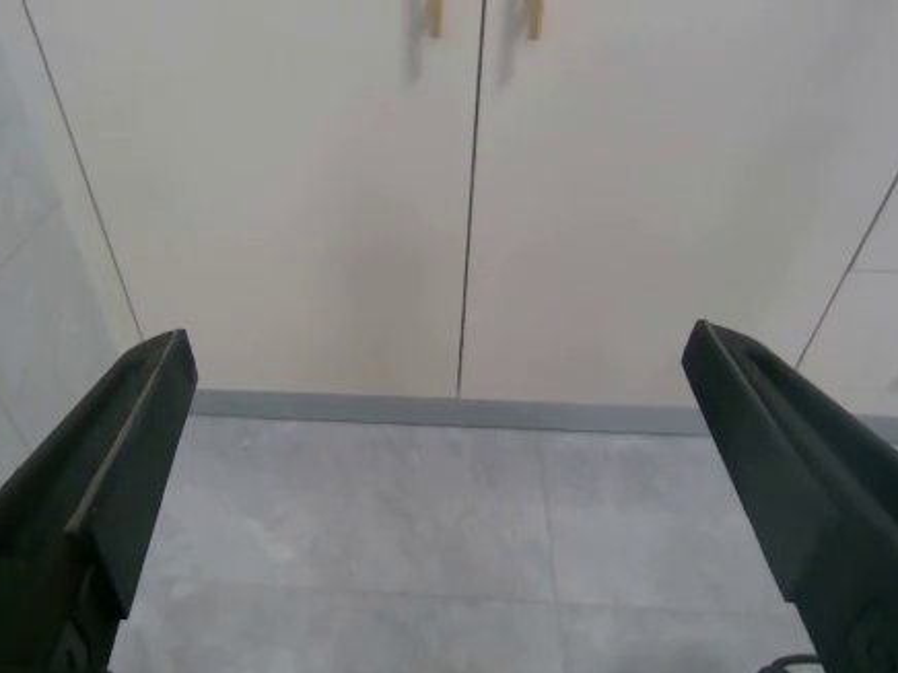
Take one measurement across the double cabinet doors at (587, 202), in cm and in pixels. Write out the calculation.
Physical size ≈ 79.5 cm
Endpoints: (99, 202), (878, 202)
Size in the image = 878 − 99 = 779 px
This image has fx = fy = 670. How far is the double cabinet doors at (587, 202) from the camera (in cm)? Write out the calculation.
Depth = focal length × physical size / size in the image = 670 × 79.5 / 779 = 68.4 cm
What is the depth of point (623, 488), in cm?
90.9
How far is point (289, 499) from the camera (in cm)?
89.3
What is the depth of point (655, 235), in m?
0.697
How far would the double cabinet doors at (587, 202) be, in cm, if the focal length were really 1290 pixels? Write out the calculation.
Depth = focal length × physical size / size in the image = 1290 × 79.5 / 779 = 131.6 cm
